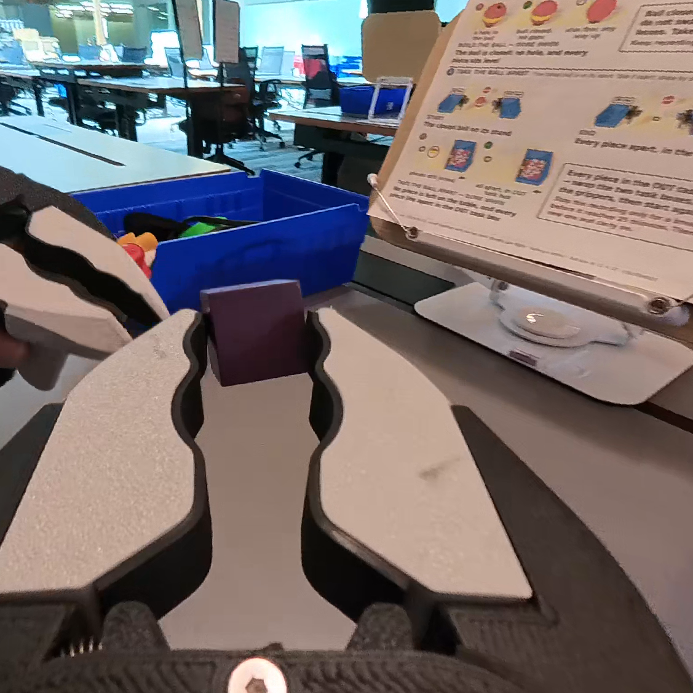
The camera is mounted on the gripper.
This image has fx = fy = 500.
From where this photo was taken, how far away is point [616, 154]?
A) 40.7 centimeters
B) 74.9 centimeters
A
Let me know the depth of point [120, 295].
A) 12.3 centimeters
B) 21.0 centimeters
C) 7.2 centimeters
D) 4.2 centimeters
B
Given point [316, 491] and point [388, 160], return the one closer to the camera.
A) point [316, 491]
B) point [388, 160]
A
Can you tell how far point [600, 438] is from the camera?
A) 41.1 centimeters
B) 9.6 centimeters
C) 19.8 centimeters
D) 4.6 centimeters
A
